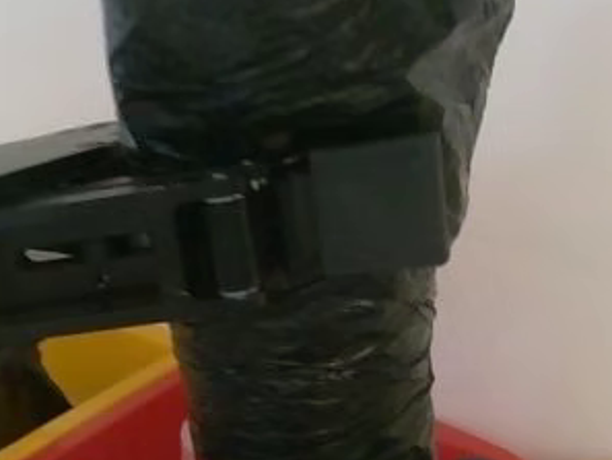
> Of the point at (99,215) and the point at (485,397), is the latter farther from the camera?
Yes
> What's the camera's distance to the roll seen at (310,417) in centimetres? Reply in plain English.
Looks like 12.7 cm.
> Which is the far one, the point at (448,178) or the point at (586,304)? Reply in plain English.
The point at (586,304) sits farther back.
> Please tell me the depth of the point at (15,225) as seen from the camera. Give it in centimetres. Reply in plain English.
The point at (15,225) sits about 12.7 cm away.
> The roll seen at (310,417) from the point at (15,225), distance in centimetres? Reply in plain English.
That's roughly 5.6 cm.
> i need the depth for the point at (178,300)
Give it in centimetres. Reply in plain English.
That's 12.5 cm.
